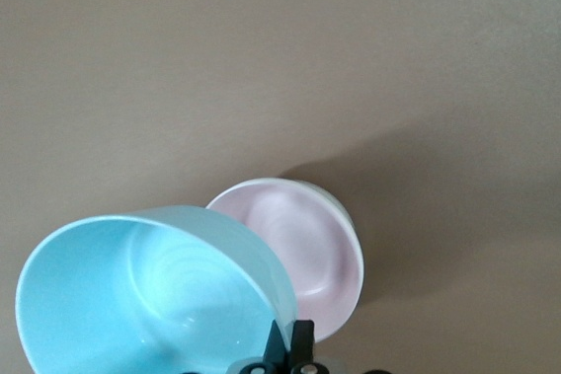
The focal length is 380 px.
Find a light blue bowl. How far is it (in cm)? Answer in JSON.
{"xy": [136, 299], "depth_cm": 19.2}
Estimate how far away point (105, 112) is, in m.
0.306
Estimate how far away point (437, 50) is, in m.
0.245
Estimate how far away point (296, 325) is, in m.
0.154
